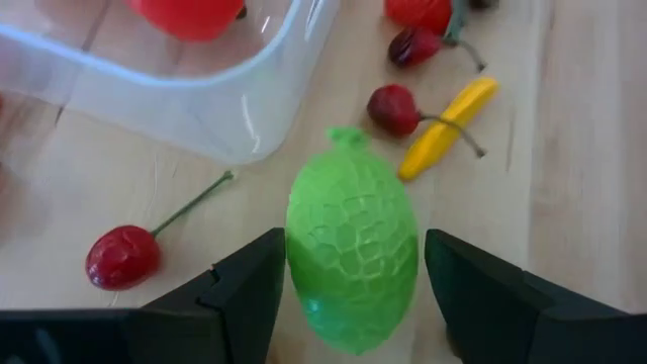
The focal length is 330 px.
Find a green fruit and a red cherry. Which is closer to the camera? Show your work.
Green fruit: at (351, 232), depth ≈ 9.4 cm
Red cherry: at (122, 261), depth ≈ 11.7 cm
Compare the depths: 9.4 < 11.7
Closer to the camera: green fruit
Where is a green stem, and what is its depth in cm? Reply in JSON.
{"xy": [227, 176], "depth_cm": 14.5}
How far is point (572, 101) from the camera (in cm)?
16.9
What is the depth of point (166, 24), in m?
0.13
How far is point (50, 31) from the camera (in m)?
0.16
